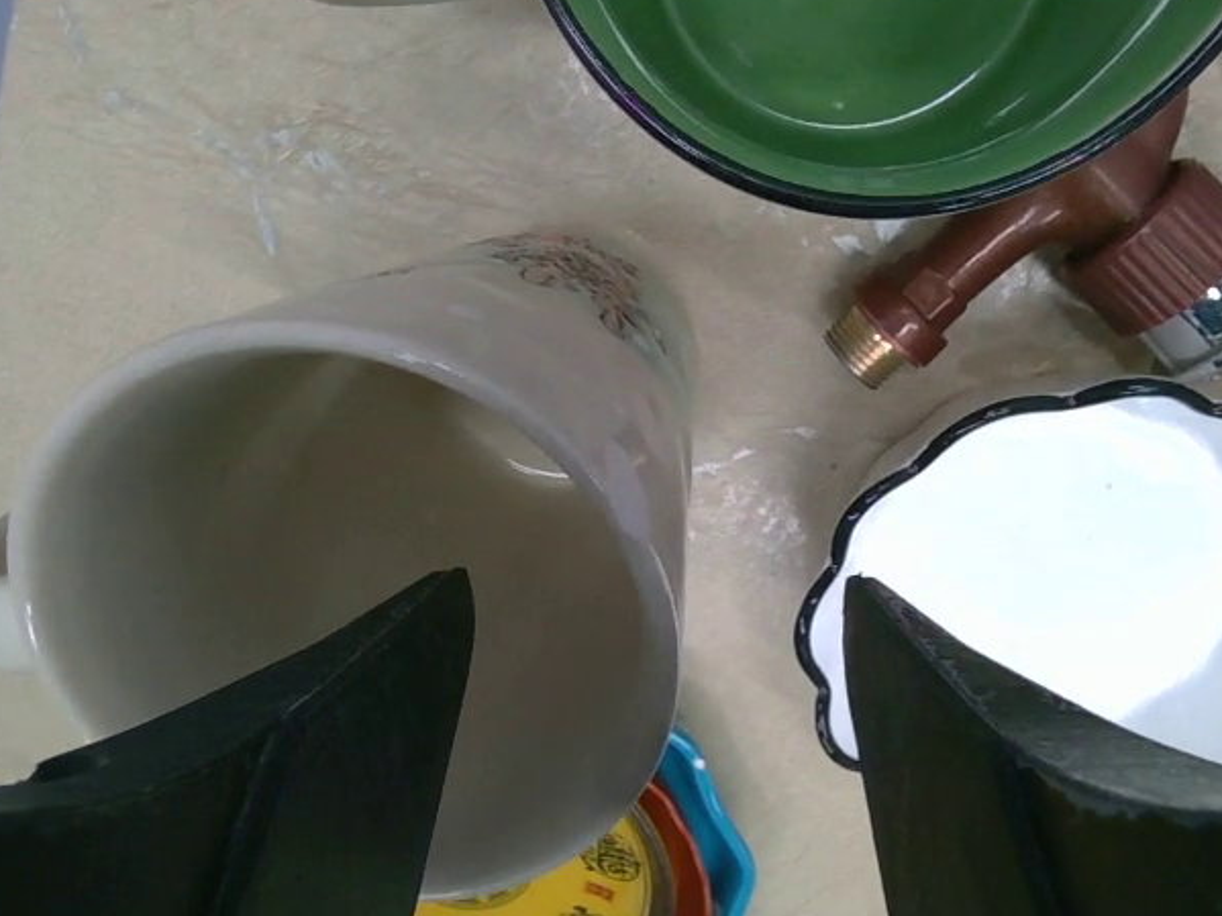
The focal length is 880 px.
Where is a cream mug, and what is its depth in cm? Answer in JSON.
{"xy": [215, 513], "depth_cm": 14.5}
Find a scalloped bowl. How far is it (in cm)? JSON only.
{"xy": [1123, 533], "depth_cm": 23.8}
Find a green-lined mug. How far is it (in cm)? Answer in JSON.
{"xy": [882, 86], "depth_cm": 20.9}
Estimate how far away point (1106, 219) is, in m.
0.195
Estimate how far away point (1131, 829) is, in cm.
5.1
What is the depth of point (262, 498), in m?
0.157
